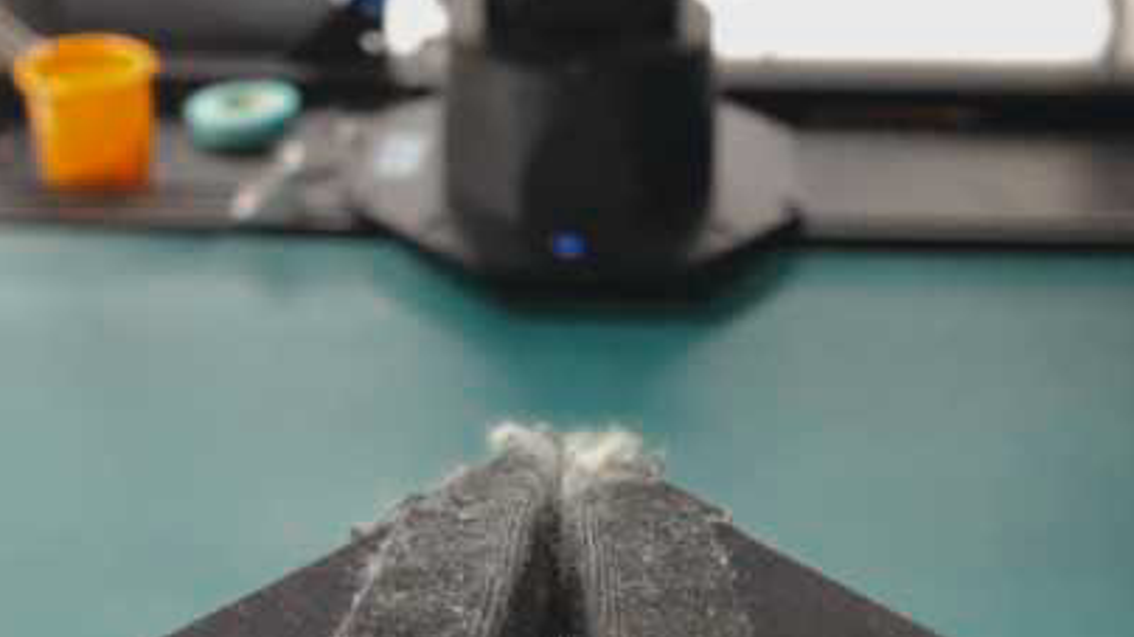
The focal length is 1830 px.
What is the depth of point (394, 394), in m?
0.720
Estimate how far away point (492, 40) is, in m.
0.725
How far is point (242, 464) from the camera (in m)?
0.673
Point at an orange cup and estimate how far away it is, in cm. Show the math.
Location: (85, 105)
Opposite edges: (26, 113), (155, 113)
Size in pixels = 155 − 26 = 129 px
Physical size ≈ 5.8 cm
Depth = focal length × physical size / size in pixels = 1830 × 5.8 / 129 = 82.3 cm
